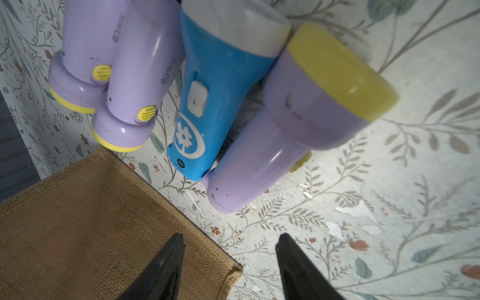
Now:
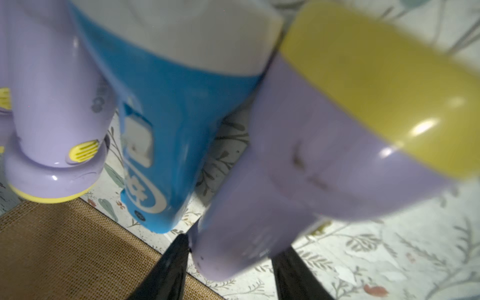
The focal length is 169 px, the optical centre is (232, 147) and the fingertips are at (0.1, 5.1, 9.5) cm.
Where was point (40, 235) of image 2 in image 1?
[94, 185]
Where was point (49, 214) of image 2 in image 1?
[100, 171]
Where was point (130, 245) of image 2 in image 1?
[159, 204]
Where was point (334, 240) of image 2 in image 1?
[325, 197]
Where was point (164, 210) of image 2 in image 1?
[201, 155]
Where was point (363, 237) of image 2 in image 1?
[348, 193]
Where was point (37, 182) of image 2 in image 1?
[113, 131]
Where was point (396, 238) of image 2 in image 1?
[373, 194]
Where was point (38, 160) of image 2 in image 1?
[118, 116]
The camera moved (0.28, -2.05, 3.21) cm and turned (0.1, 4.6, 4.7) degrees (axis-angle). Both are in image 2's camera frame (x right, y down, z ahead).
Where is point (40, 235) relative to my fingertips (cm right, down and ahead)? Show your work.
Same point in image 1: (94, 185)
Lens distortion: small
Corrected for the turn = (94, 185) rotated by (-0.1, -4.6, -4.7) degrees = (74, 201)
Shift in x = 74 − 40 = 34 px
Pixels from centre = 74 − 232 = -158 px
Depth = (focal length × move right − pixels from centre × move ahead) ÷ shift = (169 × 0.28 − (-158) × 3.21) ÷ 34 = (47.32 − (-507.18)) ÷ 34 = 554.5 ÷ 34 = 16.3 cm
Right of the camera ≈ -18.7 cm
Down from the camera ≈ 8.0 cm
Offset = (right, down, depth) − fingertips = (-18.7, 8.0, 16.3) − (0.1, 5.1, 9.5) = (-18.8, 2.9, 6.8) cm
Between the fingers? no
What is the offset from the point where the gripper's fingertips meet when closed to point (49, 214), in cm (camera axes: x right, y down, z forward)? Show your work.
Same point in image 1: (100, 171)
Lens distortion: small
Corrected for the turn = (100, 171) rotated by (-0.1, -4.6, -4.7) degrees = (79, 185)
Shift in x = 79 − 49 = 30 px
Pixels from centre = 79 − 232 = -153 px
Depth = (focal length × move right − pixels from centre × move ahead) ÷ shift = (169 × 0.28 − (-153) × 3.21) ÷ 30 = (47.32 − (-491.13)) ÷ 30 = 538.45 ÷ 30 = 17.9 cm
Right of the camera ≈ -19.5 cm
Down from the camera ≈ 6.7 cm
Offset = (right, down, depth) − fingertips = (-19.5, 6.7, 17.9) − (0.1, 5.1, 9.5) = (-19.6, 1.6, 8.4) cm
Between the fingers? no
